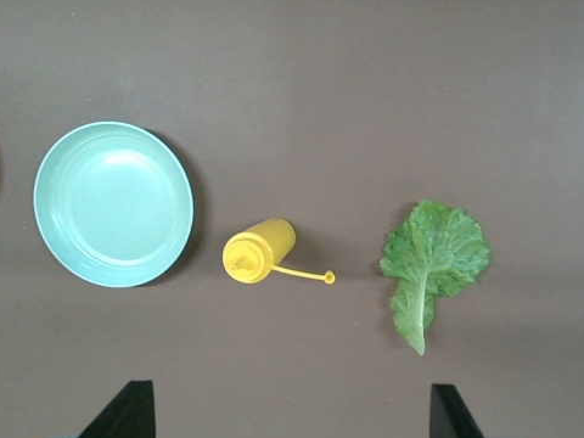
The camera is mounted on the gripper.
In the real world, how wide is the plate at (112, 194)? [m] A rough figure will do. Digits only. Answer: 0.20
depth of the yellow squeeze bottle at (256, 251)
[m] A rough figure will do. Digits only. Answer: 0.42
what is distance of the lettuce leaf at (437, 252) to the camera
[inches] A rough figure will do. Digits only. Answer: 21
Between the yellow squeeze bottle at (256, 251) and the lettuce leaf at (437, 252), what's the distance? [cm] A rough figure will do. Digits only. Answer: 22
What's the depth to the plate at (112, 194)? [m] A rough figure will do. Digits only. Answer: 0.58
